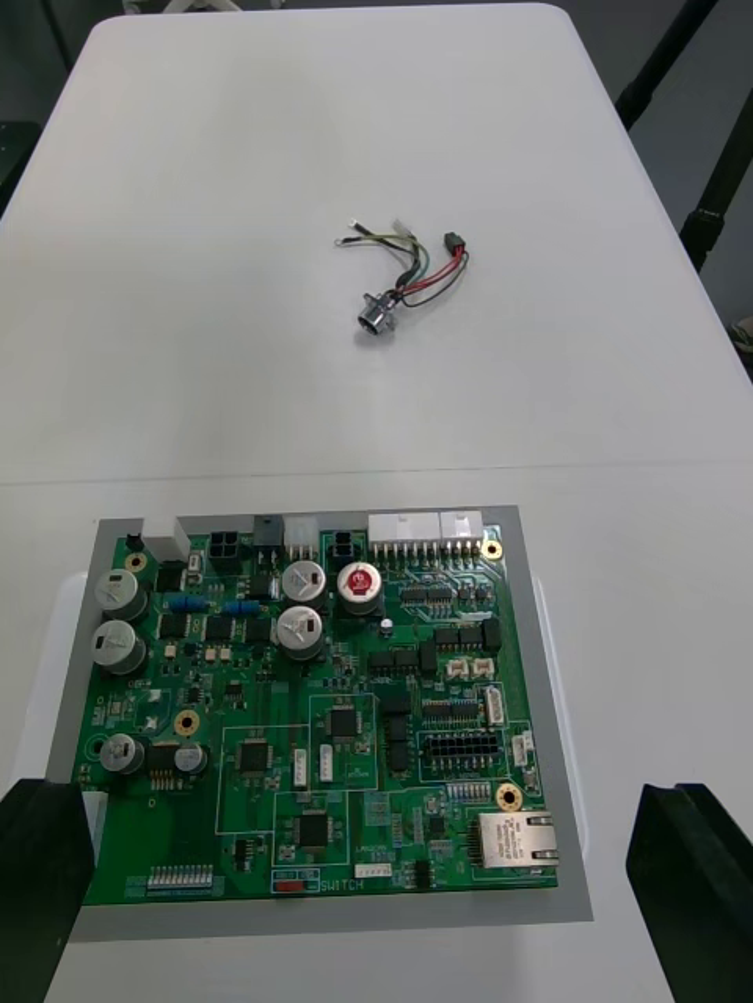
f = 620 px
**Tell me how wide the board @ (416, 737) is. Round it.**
18 cm

